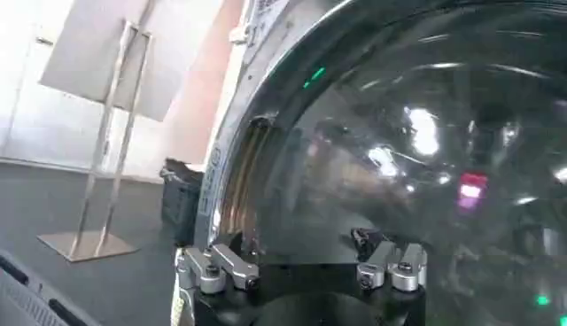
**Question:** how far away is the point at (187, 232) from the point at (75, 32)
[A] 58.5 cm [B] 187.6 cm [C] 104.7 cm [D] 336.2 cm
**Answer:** C

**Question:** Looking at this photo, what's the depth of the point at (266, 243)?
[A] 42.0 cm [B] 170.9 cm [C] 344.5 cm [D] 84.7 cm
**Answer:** A

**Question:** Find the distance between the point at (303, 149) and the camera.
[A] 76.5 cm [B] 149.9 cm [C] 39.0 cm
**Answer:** C

